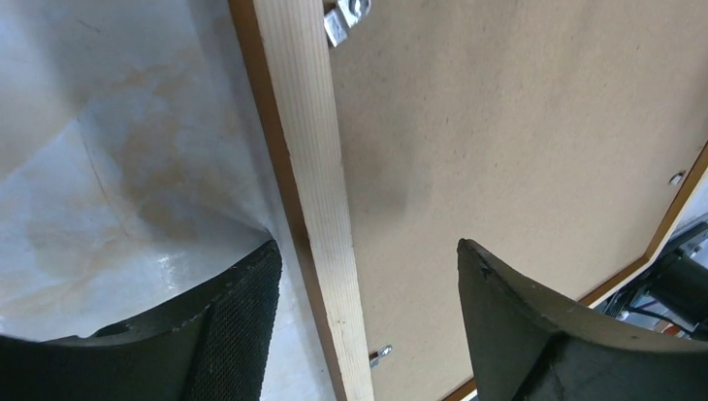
Question: I'm checking: the spot at pixel x=413, y=10 further than 0.06 m from the camera? (Y/N)
Answer: Y

Question: In this picture, how far from the camera is the spot at pixel x=689, y=51 in meters?
Answer: 0.214

Question: Estimate depth: the spot at pixel x=199, y=115. Give it in meters.
Answer: 0.110

